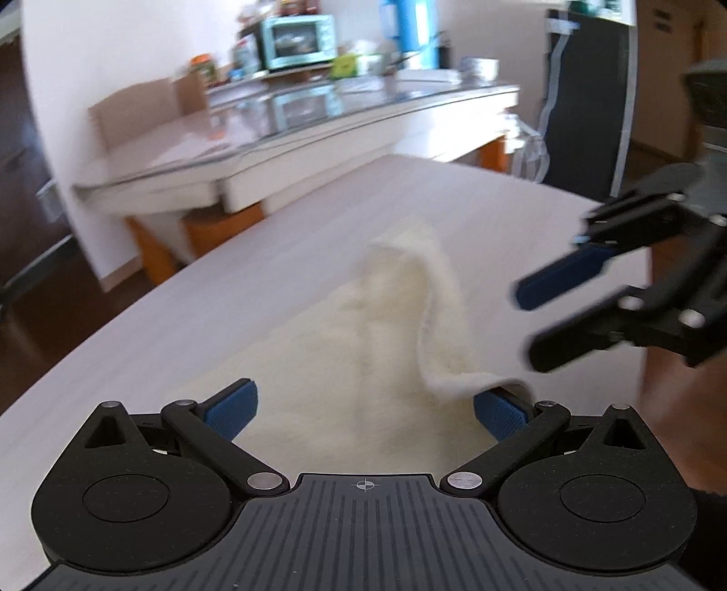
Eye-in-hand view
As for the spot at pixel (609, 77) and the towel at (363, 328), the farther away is the spot at pixel (609, 77).
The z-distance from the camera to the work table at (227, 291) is 27.9 centimeters.
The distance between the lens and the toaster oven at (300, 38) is 137.8 centimeters.
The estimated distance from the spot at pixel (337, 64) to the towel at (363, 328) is 102.8 centimeters.
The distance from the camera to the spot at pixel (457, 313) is 22.7 centimeters.
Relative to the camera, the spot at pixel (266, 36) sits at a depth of 124.4 centimeters.
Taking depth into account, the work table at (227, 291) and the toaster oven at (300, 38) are 176.4 centimeters apart.
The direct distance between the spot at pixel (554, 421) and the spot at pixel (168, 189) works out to 37.8 centimeters.
